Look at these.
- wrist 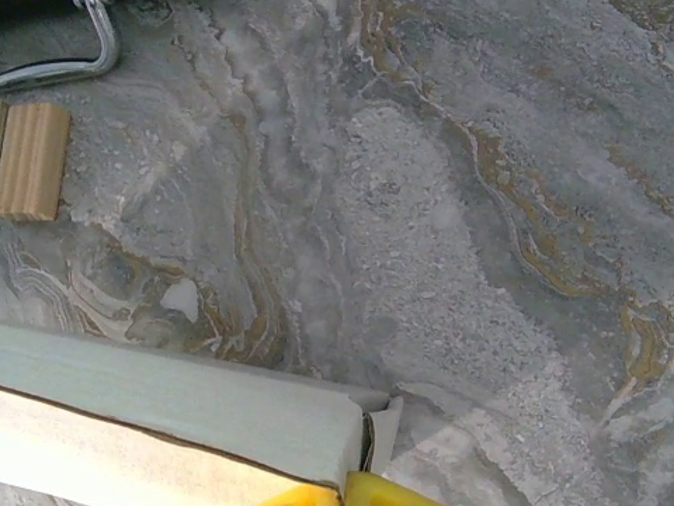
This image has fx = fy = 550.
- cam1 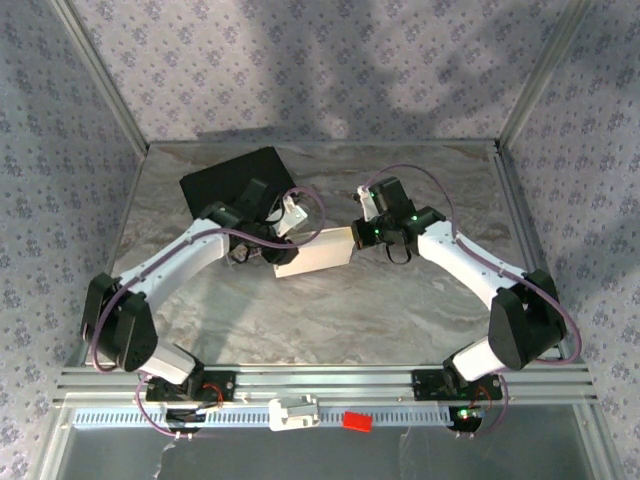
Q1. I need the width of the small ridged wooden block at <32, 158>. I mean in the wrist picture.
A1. 0.032 metres

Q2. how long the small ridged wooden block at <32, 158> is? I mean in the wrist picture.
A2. 0.062 metres

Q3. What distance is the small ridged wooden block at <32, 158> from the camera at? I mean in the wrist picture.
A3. 0.279 metres

